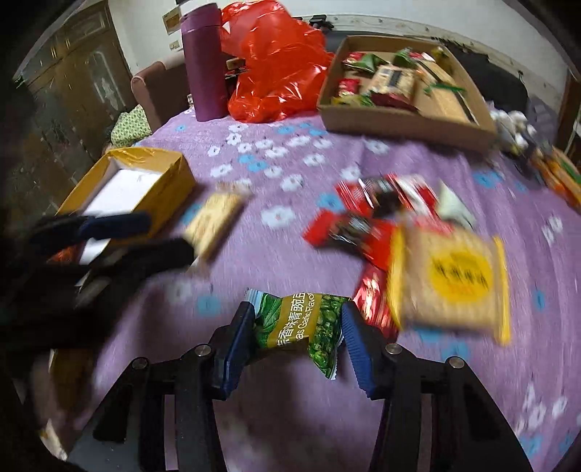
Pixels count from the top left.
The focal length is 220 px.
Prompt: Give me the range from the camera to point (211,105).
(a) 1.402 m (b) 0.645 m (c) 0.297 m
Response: (c) 0.297 m

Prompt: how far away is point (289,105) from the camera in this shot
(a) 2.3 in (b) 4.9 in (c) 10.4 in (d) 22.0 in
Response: (c) 10.4 in

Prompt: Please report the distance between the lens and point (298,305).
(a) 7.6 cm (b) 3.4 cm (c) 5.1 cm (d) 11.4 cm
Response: (d) 11.4 cm

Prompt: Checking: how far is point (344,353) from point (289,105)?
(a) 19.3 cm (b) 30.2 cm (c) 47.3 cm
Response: (b) 30.2 cm

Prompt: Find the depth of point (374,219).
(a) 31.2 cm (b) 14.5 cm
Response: (b) 14.5 cm

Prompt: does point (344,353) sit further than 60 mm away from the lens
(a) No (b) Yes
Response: (b) Yes

